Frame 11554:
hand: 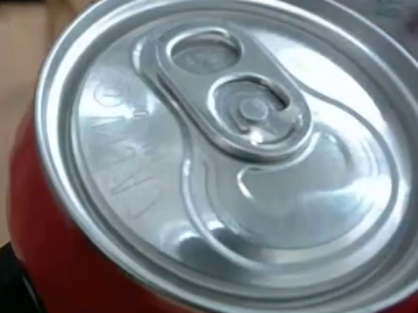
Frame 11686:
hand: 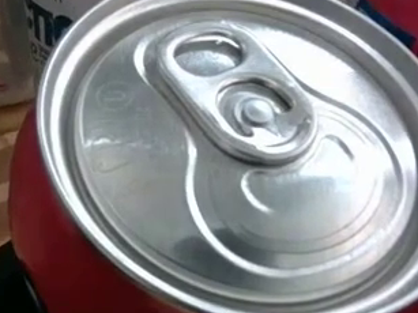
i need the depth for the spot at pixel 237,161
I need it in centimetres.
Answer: 6.5 cm
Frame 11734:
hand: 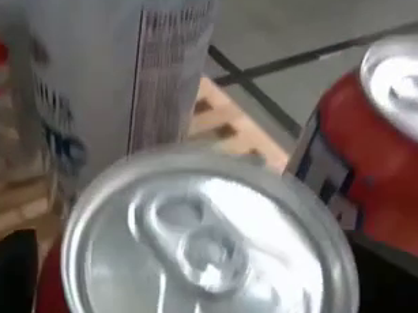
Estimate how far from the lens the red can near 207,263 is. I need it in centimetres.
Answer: 7.5 cm
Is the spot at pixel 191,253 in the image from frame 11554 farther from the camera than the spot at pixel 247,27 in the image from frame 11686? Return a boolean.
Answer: false
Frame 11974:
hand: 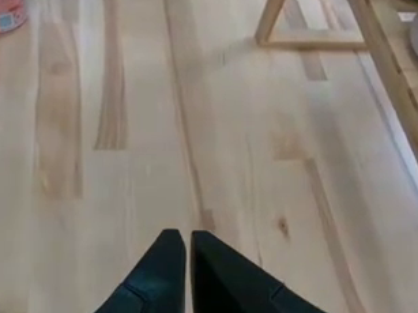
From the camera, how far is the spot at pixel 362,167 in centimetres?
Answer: 44.2 cm
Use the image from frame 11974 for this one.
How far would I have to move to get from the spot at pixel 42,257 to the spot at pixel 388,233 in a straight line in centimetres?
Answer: 29.9 cm
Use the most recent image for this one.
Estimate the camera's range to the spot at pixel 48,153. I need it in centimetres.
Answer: 38.3 cm
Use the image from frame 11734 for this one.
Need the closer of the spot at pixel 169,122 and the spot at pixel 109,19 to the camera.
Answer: the spot at pixel 109,19
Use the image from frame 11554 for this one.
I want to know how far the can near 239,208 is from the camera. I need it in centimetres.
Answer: 6.3 cm
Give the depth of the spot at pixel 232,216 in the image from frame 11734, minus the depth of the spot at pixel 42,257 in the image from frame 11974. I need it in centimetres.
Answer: -24.9 cm
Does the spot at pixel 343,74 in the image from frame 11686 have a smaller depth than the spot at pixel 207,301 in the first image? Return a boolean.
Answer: false
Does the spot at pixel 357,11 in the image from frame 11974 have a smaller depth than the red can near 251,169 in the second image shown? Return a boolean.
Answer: false
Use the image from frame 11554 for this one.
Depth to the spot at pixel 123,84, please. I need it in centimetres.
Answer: 6.9 cm
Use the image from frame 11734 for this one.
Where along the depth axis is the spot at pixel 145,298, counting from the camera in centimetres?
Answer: 7.1 cm
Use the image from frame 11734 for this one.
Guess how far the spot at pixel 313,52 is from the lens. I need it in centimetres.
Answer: 225.3 cm
